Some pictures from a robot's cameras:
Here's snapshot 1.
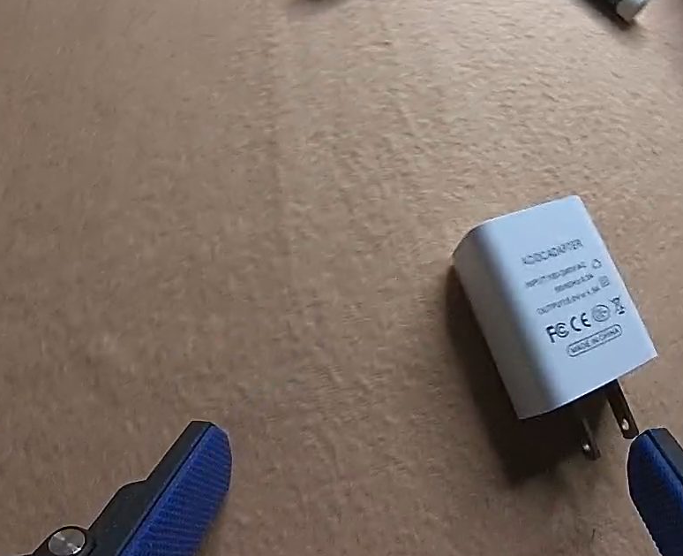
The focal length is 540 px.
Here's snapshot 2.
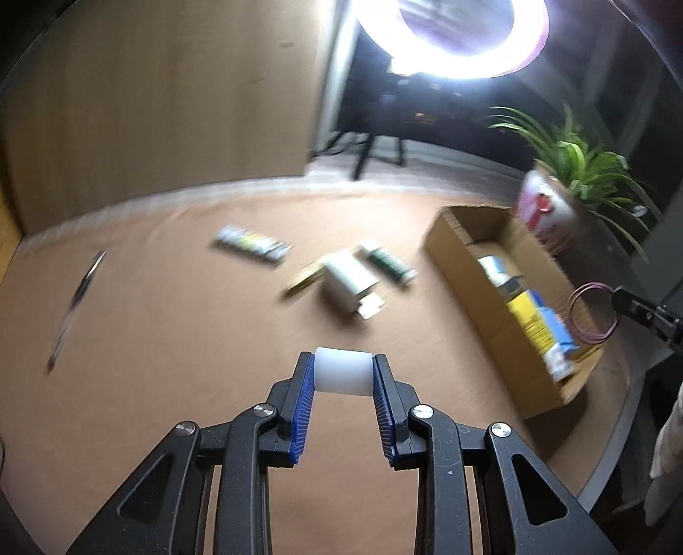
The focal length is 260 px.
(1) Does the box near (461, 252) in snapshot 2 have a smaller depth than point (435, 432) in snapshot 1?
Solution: no
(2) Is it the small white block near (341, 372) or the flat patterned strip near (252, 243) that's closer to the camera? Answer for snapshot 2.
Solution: the small white block
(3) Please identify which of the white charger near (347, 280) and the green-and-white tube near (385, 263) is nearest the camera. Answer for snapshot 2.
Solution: the white charger
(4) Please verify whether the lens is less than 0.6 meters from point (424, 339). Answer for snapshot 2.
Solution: yes
